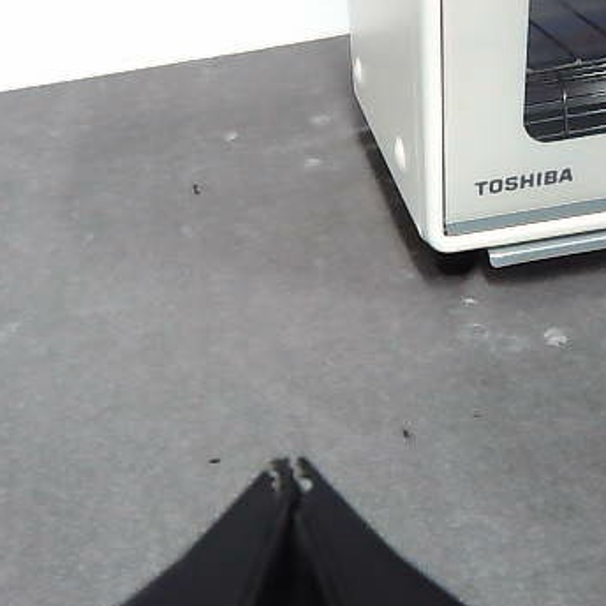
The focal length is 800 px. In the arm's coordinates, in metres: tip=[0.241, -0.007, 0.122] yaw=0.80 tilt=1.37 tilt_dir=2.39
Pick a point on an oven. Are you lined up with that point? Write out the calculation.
Oven: at (488, 96)
Going straight down, the gripper lands: below the image
Gap right in the image ≈ 0.078 m
Gap up in the image ≈ 0.227 m
Image right, in the arm's axes = (cos(yaw), sin(yaw)) = (cos(0.80), sin(0.80)) = (0.697, 0.717)
Image up, in the arm's axes = (-sin(yaw), cos(yaw)) = (-0.717, 0.697)
Move = gap right × image right + gap up × image up = 0.078 × (0.697, 0.717) + 0.227 × (-0.717, 0.697) = (-0.108, 0.214) m
New position = tip + move = (0.241, -0.007) + (-0.108, 0.214) = (0.133, 0.207) m
Distance to move = √((-0.108)² + 0.214²) = 0.240 m
Lined up (within 0.02 m)? 0.240 ≥ 0.02, so no
